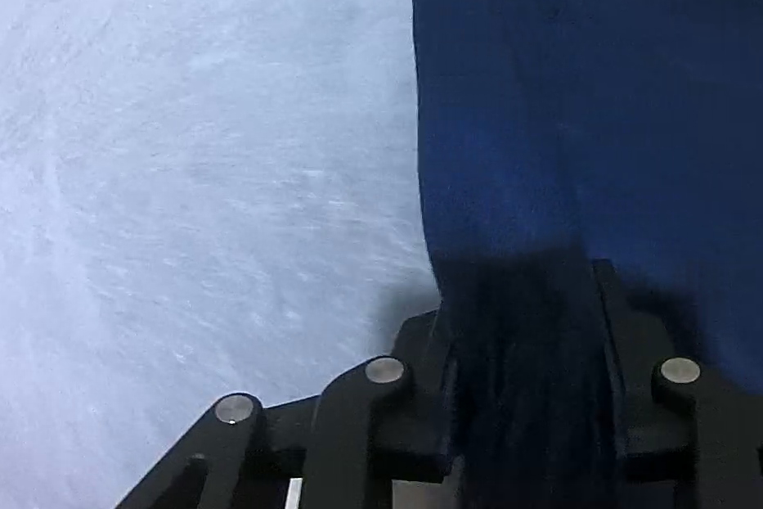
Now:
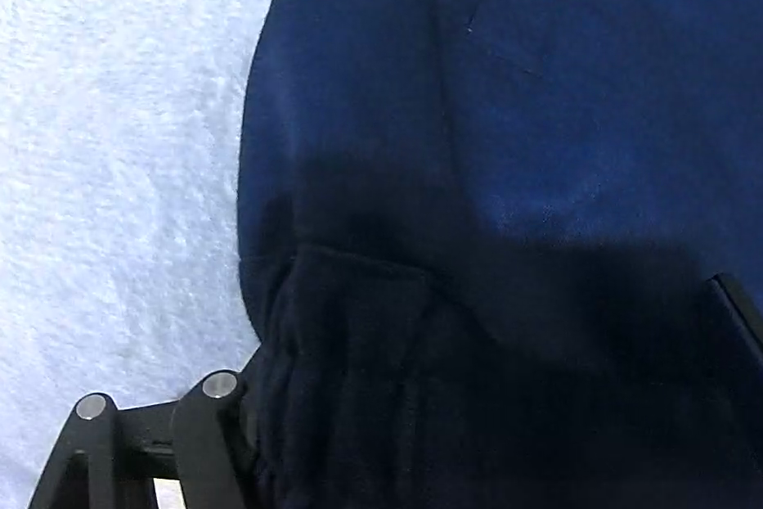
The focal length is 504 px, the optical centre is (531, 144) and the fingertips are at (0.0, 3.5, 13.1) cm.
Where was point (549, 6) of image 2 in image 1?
[584, 81]
